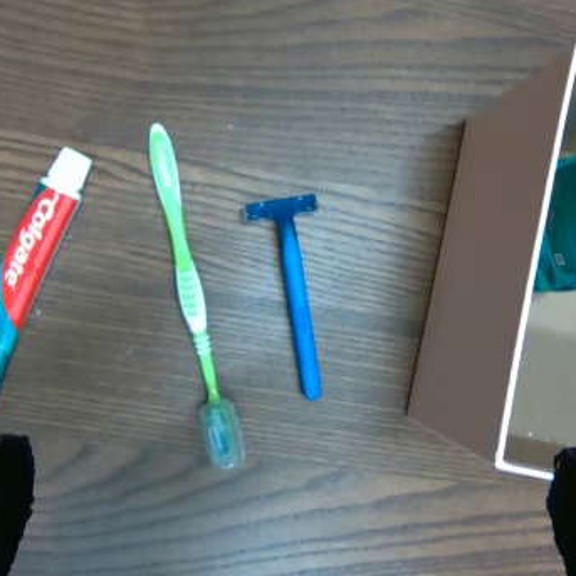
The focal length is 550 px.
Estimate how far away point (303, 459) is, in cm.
30.8
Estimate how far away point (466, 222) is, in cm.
29.9
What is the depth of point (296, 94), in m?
0.32
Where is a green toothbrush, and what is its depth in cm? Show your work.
Position in the image: (217, 413)
Opposite edges: (156, 124), (230, 467)
Size in the image = √((230 - 156)² + (467 - 124)²) = 351 px
True size ≈ 18.8 cm
Depth = focal length × true size / size in the image = 550 × 18.8 / 351 = 29.5 cm
